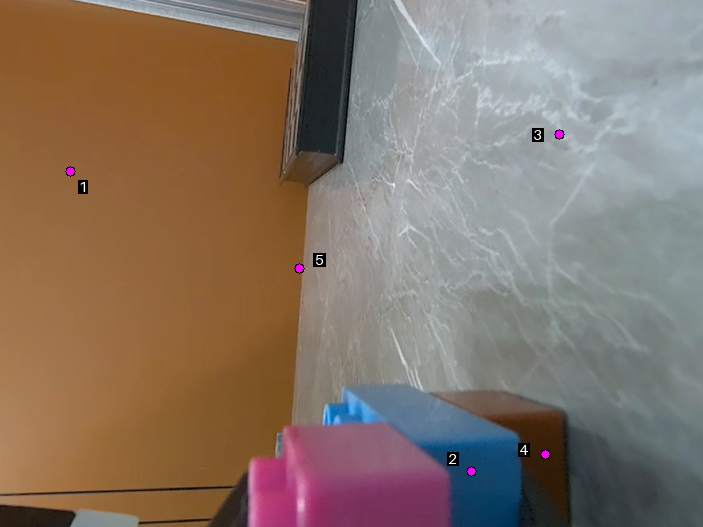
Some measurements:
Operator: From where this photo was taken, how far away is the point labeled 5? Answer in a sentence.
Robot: The estimated depth of the point labeled 5 from the camera is 0.720 m.
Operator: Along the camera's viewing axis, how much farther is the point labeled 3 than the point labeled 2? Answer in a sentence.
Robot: Relative to the point labeled 2, the point labeled 3 is further back by 0.028 m.
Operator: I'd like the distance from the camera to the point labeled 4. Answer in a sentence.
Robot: Measured from the camera, the point labeled 4 is 0.106 m away.
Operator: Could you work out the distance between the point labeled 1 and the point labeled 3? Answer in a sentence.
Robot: The actual distance between the point labeled 1 and the point labeled 3 is close to 0.702 m.
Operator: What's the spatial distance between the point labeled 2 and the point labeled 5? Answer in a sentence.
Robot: The segment joining the point labeled 2 and the point labeled 5 has a length of 0.642 m.
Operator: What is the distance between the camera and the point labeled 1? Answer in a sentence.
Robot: The range from the camera to the point labeled 1 is 0.676 m.
